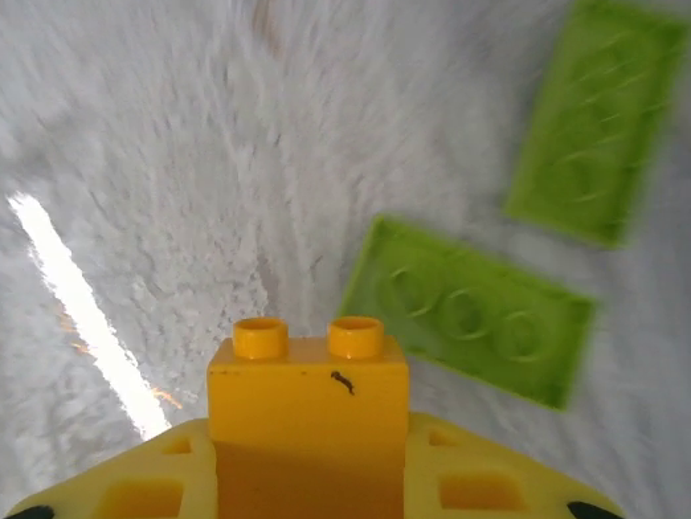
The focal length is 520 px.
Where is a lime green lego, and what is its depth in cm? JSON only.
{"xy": [460, 309], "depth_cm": 14.3}
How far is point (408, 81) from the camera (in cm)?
14.8
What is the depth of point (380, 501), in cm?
6.4
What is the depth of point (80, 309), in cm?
14.9
